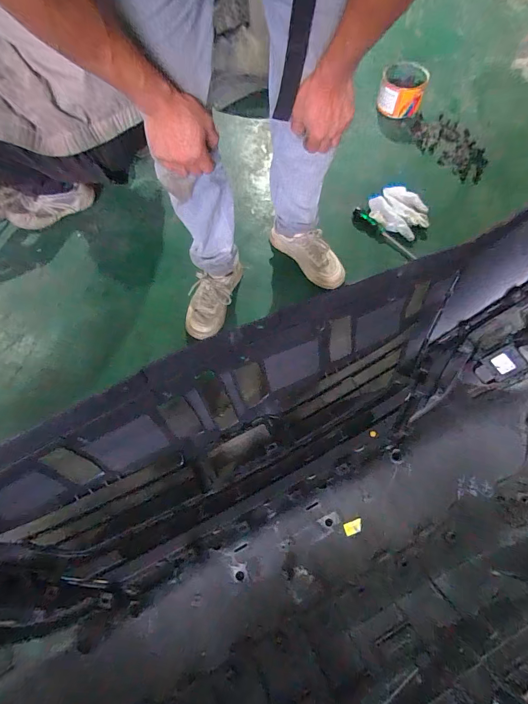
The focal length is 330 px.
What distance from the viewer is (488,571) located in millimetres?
668

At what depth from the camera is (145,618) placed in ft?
2.265

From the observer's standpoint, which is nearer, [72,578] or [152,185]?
[72,578]

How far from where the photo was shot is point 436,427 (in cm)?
78.4

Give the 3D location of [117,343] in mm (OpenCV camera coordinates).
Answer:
(-411, -24, 938)

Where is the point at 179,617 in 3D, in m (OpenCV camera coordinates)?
(-0.175, 0.553, 0.697)

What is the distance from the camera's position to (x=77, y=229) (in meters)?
1.064

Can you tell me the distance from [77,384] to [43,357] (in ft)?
0.457

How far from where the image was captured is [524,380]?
0.728 m

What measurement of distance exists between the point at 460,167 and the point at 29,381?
151.9 centimetres

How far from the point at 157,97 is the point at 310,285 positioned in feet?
1.908

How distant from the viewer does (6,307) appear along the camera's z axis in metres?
0.965

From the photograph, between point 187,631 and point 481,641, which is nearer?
point 481,641

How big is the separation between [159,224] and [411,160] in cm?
93.9

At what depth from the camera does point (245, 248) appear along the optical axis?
1.059 meters

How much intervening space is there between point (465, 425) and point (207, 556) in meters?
0.647

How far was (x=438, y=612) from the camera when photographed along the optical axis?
64.8 centimetres

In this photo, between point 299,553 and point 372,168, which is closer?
point 299,553

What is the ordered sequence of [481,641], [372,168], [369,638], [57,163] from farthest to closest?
[372,168]
[57,163]
[369,638]
[481,641]

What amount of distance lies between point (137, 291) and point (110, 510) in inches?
23.42

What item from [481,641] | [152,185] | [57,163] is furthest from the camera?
[152,185]

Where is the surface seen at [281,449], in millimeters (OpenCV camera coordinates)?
(41, 233, 799)

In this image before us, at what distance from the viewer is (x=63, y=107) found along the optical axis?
729 mm
